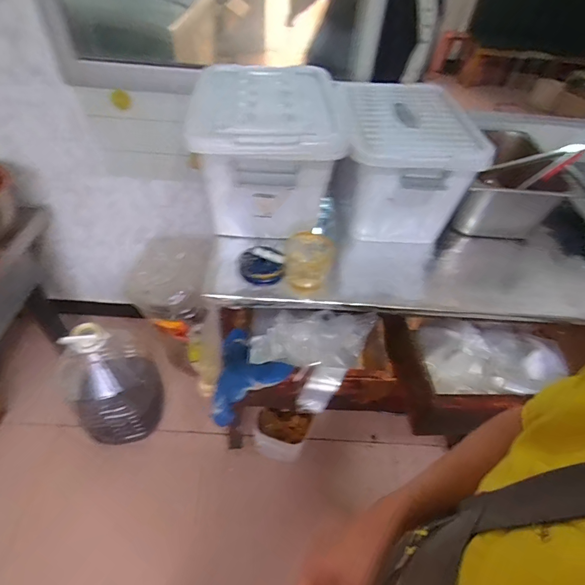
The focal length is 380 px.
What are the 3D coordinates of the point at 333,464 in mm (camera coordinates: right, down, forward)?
(151, 640, 1409)

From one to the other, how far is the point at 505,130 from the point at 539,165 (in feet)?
0.81

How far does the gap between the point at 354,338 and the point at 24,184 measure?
1219 millimetres

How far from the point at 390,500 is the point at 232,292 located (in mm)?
520

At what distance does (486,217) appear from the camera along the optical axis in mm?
980

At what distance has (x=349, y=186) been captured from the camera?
80.9cm

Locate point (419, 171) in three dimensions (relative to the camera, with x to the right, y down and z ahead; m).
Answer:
(0.255, -0.243, 0.766)

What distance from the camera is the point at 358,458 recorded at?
143.4cm

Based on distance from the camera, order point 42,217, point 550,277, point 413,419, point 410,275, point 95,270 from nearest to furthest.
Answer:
point 413,419 < point 410,275 < point 550,277 < point 42,217 < point 95,270

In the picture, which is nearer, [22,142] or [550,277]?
[550,277]

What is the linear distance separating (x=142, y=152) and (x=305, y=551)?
1.39 meters

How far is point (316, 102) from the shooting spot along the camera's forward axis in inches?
33.57

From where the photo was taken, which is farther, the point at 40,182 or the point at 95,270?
the point at 95,270

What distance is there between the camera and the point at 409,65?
168.6 centimetres

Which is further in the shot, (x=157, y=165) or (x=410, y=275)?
(x=157, y=165)

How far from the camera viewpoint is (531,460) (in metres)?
0.25

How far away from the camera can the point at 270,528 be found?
4.179ft

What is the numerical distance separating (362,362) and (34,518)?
121.8 cm

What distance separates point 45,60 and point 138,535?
4.785ft

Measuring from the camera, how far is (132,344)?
4.388 feet

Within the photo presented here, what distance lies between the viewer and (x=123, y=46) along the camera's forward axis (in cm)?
185.0

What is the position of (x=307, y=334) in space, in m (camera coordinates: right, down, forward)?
(0.031, 0.089, 0.803)

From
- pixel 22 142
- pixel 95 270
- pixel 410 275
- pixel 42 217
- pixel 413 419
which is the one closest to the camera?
pixel 413 419
